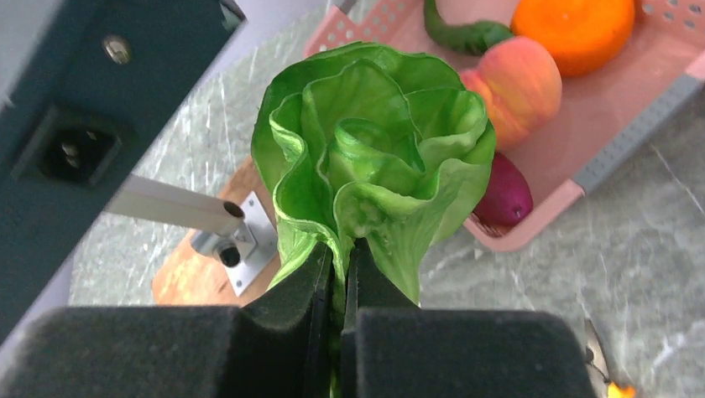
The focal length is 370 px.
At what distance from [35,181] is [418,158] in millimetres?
128

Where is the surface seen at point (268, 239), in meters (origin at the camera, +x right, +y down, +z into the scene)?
(-0.105, 0.050, 0.455)

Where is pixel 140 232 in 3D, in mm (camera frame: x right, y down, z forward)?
(-395, 63, 682)

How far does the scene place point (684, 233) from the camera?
0.793 ft

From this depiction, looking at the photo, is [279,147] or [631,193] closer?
[279,147]

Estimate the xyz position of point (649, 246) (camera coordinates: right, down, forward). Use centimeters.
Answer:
(21.0, 3.4, 25.1)

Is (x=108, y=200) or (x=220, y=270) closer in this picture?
(x=108, y=200)

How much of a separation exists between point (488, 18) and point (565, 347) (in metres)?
0.391

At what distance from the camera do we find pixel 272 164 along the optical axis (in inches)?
5.53

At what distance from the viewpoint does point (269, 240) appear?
1.487 ft

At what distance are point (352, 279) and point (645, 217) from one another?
0.870ft

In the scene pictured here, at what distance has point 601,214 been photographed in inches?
10.68

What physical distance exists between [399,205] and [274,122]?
50mm

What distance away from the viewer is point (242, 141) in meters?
0.555

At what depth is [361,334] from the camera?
32 mm

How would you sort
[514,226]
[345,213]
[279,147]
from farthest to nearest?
[514,226]
[279,147]
[345,213]

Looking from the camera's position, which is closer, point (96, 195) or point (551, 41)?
point (96, 195)

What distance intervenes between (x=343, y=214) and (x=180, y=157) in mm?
627

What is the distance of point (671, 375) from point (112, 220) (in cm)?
88.8

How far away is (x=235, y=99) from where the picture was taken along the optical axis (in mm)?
588

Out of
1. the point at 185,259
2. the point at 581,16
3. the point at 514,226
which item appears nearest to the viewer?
the point at 514,226

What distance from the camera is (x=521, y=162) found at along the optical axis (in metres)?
0.308

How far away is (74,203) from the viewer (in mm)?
137
